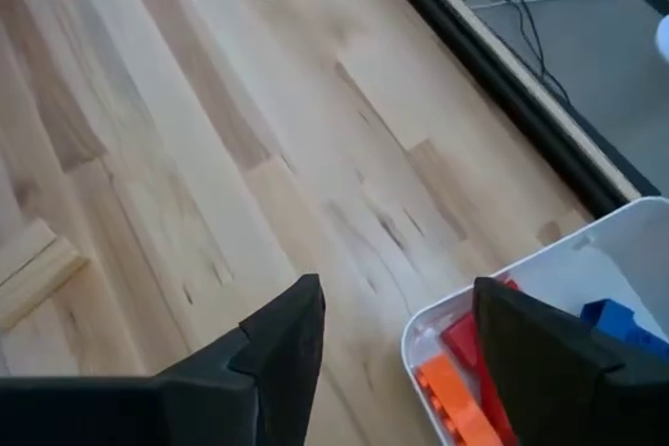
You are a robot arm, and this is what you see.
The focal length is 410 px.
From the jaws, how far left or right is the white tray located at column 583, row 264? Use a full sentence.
The lateral shift required before the jaws line up with the white tray located at column 583, row 264 is 6 inches to the right.
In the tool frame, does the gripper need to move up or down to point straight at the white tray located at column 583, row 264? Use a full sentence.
In the gripper's own frame, the vertical direction toward the white tray located at column 583, row 264 is down.
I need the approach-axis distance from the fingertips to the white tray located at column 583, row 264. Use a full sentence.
Projected onto the approach axis, the distance from the fingertips to the white tray located at column 583, row 264 comes to 7 inches.
